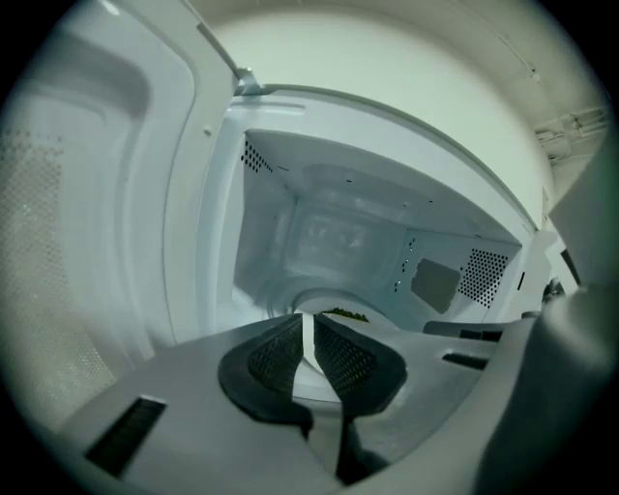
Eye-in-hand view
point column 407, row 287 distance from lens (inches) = 10.7
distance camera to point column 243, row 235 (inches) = 6.1
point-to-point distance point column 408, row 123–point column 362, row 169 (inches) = 1.7
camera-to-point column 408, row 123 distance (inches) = 2.4
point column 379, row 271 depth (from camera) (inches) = 13.4
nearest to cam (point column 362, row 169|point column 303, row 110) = point column 303, row 110
